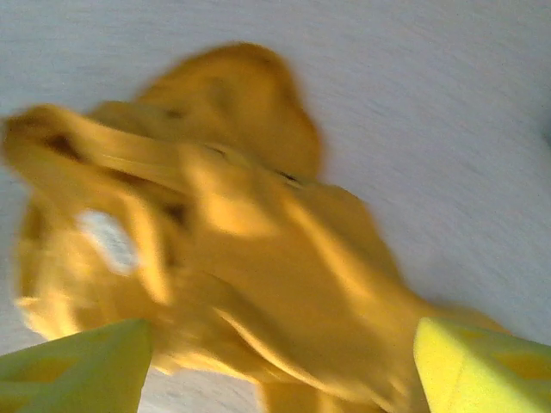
If you faced the camera, which of your ears, left or right, would be nearer to the white label at (108, 234)?
Right.
To tap the white label at (108, 234) on the edge farthest from the gripper, which edge should the gripper aim for, left or right as seen by the camera?
Left.
